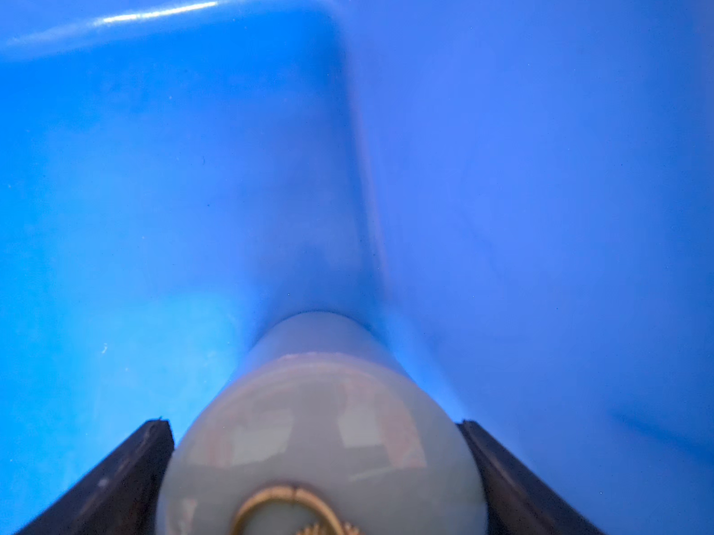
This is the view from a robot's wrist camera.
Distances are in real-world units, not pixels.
**how far away is the spot at x=256, y=61 from the spot at x=487, y=437
Roughly is fine.**
7 in

**how far away is the spot at x=314, y=52 from the spot at x=227, y=40
Roughly is fine.**
2 in

**how far away is the spot at x=368, y=210 from the spot at x=386, y=502
Roughly is fine.**
5 in

**what depth is the spot at x=368, y=210 at
Roughly is fine.**
6 in

**Let me know the depth of the spot at x=487, y=437. Roughly is fine.**
4 in

**From where the camera sits, does the spot at x=513, y=500 lie nearer than the spot at x=314, y=52? (Y/N)**
Y

**Can you tell how far the spot at x=227, y=40 is from the camera? Roughly is fine.**
6 in

